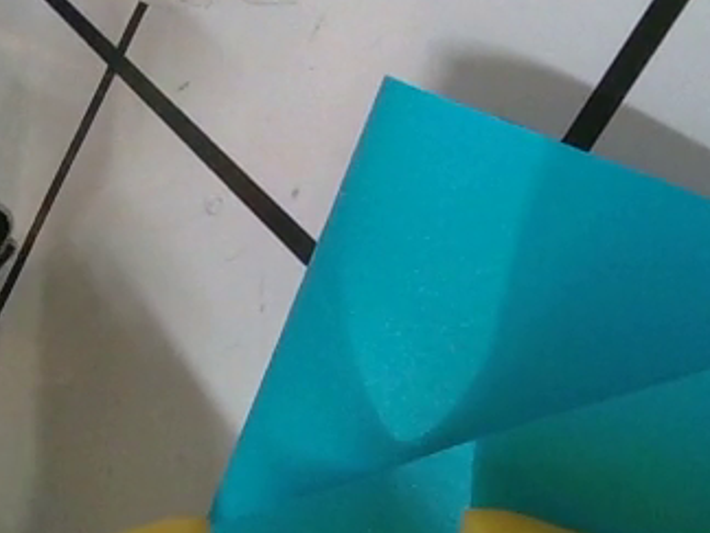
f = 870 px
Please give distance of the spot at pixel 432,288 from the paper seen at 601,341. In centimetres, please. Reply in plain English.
Best guess: 2.1 cm.
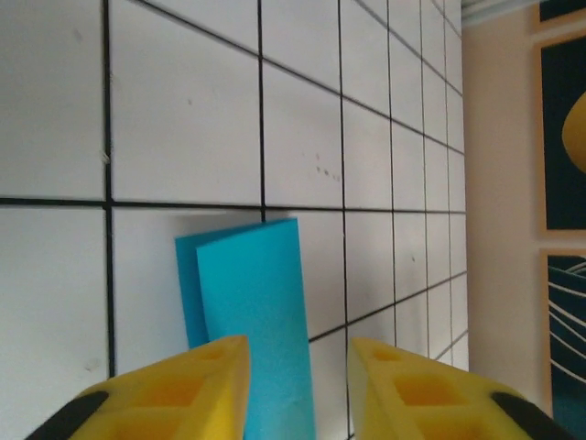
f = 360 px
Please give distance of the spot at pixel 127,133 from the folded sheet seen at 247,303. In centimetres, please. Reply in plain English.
Best guess: 11.2 cm.
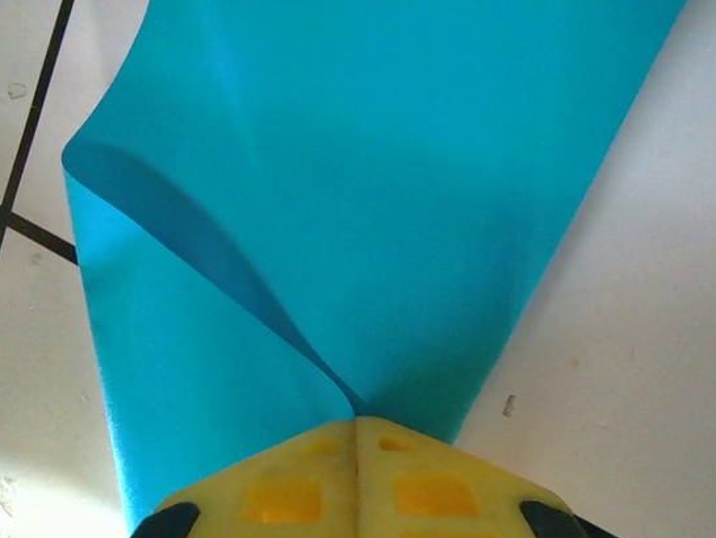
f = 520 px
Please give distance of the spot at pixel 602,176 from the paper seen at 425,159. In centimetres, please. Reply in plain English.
Best guess: 2.8 cm.
